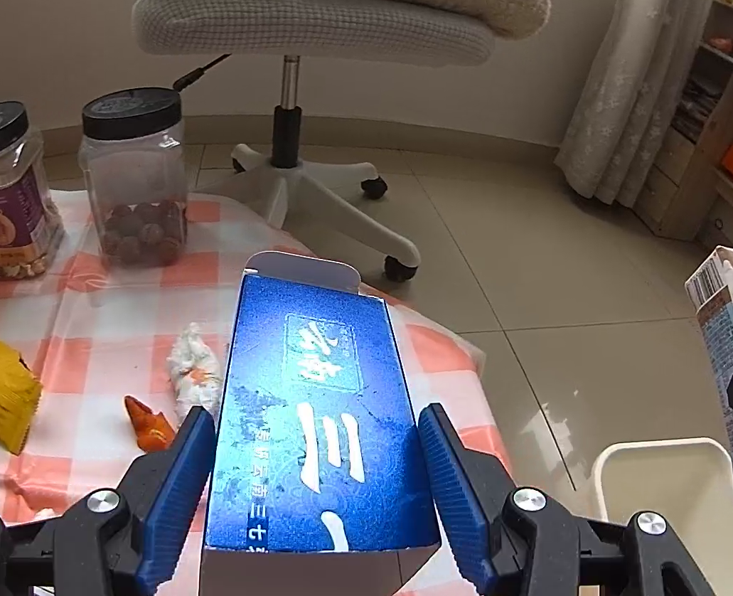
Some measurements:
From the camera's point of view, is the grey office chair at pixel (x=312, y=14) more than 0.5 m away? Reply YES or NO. NO
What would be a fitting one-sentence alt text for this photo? A robotic gripper holds a shiny blue box with white Chinese characters above a checkered tablecloth.
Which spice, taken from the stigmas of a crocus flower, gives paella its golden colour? saffron
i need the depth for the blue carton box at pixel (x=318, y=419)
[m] 0.113
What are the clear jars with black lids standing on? a checkered tablecloth
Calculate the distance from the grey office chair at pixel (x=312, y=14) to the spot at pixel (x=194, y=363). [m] 0.358
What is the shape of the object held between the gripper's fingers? rectangular box
